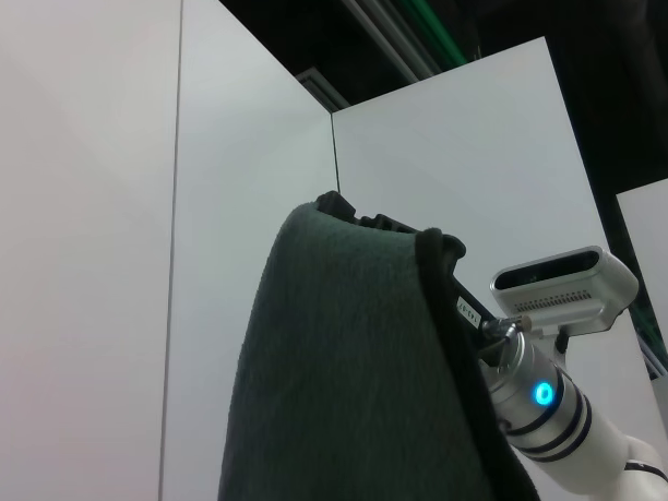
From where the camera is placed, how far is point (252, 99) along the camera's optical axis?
1.039 m

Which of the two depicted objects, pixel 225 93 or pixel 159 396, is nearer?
pixel 159 396

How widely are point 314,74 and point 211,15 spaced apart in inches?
107.51

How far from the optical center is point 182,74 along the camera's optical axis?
0.878m

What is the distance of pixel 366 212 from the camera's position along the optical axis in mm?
1223

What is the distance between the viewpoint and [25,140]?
2.001ft

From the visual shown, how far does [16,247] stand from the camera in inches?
22.29

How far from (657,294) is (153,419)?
1.189 meters

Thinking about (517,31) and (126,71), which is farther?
(517,31)

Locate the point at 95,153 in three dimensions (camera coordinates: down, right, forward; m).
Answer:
(-0.100, -0.244, 0.685)

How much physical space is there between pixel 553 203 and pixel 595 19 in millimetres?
3470

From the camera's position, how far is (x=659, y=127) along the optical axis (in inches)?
164.58

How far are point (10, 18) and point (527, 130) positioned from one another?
83.3 centimetres

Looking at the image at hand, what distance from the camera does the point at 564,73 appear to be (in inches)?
172.55

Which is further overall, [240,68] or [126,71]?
[240,68]

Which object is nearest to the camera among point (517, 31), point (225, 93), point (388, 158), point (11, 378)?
point (11, 378)

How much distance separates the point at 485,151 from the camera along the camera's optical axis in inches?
46.53

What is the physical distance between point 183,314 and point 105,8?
36.6 cm

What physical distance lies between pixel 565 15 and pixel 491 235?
11.274ft

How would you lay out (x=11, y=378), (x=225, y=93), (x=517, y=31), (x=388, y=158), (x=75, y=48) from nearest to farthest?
1. (x=11, y=378)
2. (x=75, y=48)
3. (x=225, y=93)
4. (x=388, y=158)
5. (x=517, y=31)

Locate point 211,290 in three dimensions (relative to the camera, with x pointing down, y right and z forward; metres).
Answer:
(0.048, -0.146, 0.791)

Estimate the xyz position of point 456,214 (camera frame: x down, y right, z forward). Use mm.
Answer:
(-62, 212, 1148)

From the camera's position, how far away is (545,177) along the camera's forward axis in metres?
1.112
